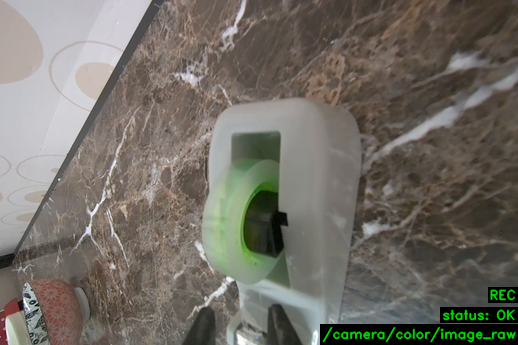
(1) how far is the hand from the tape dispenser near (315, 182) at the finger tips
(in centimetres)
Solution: about 6.0 centimetres
